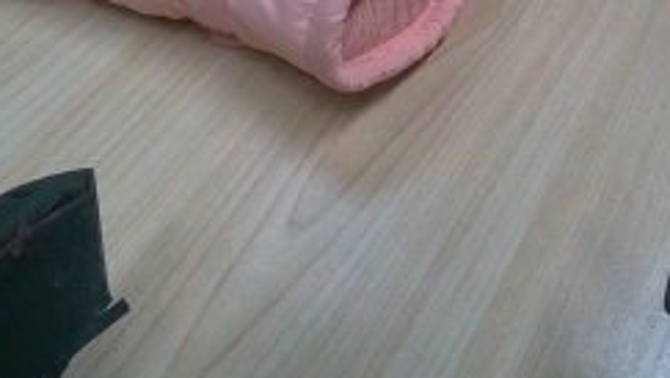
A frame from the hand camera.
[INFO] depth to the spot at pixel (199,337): 128 millimeters
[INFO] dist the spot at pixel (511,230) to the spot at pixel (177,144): 88 millimeters
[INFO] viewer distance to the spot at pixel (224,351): 125 millimeters
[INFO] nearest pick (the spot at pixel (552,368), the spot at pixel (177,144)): the spot at pixel (552,368)
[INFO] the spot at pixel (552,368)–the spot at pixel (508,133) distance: 59 millimeters
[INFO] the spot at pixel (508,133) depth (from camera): 150 millimeters
